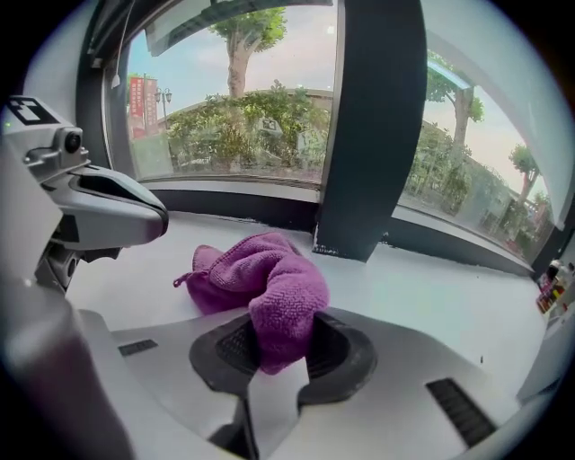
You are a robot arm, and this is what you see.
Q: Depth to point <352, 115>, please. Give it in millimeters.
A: 81 mm
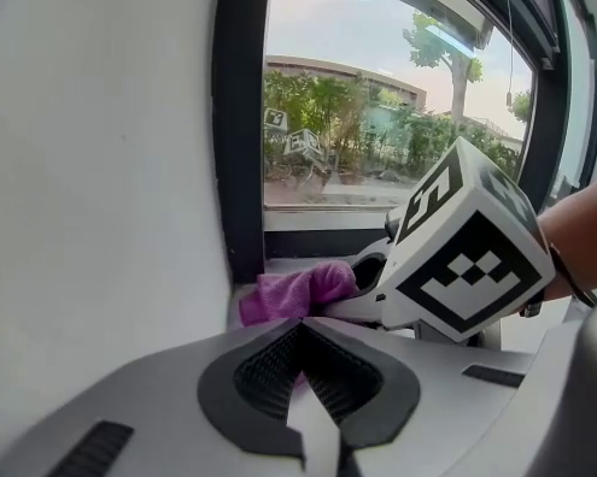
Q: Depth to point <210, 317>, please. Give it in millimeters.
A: 142 mm
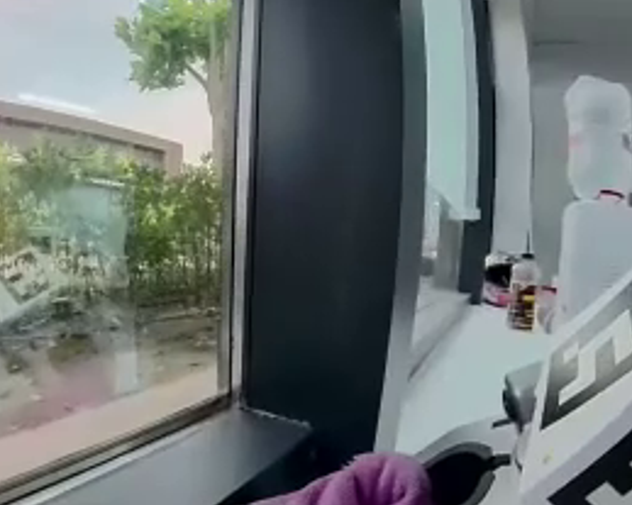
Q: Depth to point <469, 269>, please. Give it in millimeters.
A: 1764 mm
